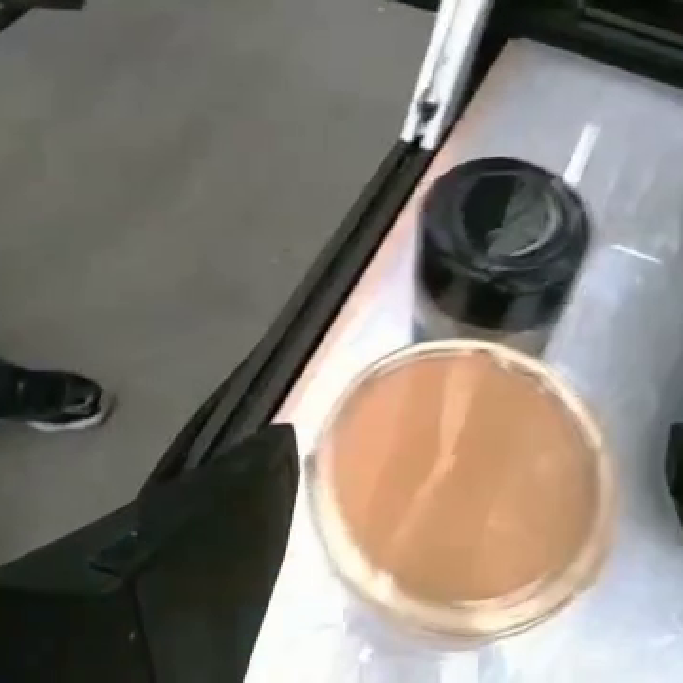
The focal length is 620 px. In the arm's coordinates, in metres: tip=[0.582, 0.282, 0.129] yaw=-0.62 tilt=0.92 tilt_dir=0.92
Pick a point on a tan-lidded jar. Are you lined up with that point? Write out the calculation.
Tan-lidded jar: pixel (461, 482)
Spot straight below the gripper: (477, 487)
Gap right in the image ~ -0.003 m
Gap up in the image ~ 0.001 m
Image right, in the arm's axes = (cos(yaw), sin(yaw)) = (cos(-0.62), sin(-0.62)) = (0.814, -0.581)
Image up, in the arm's axes = (-sin(yaw), cos(yaw)) = (0.581, 0.814)
Move = gap right * image right + gap up * image up = -0.003 * (0.814, -0.581) + 0.001 * (0.581, 0.814) = (-0.002, 0.003) m
Target = tip + move = (0.582, 0.282) + (-0.002, 0.003) = (0.580, 0.285) m
Distance to move = sqrt((-0.002)**2 + 0.003**2) = 0.004 m
Lined up (within 0.02 m)? 0.004 < 0.02, so yes
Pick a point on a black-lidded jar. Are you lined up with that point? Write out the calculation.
Black-lidded jar: pixel (499, 243)
Spot straight below the gripper: (477, 487)
Gap right in the image ~ 0.006 m
Gap up in the image ~ 0.058 m
Image right, in the arm's axes = (cos(yaw), sin(yaw)) = (cos(-0.62), sin(-0.62)) = (0.814, -0.581)
Image up, in the arm's axes = (-sin(yaw), cos(yaw)) = (0.581, 0.814)
Move = gap right * image right + gap up * image up = 0.006 * (0.814, -0.581) + 0.058 * (0.581, 0.814) = (0.039, 0.044) m
Target = tip + move = (0.582, 0.282) + (0.039, 0.044) = (0.621, 0.326) m
Distance to move = sqrt(0.039**2 + 0.044**2) = 0.059 m
Lined up (within 0.02 m)? 0.059 >= 0.02, so no
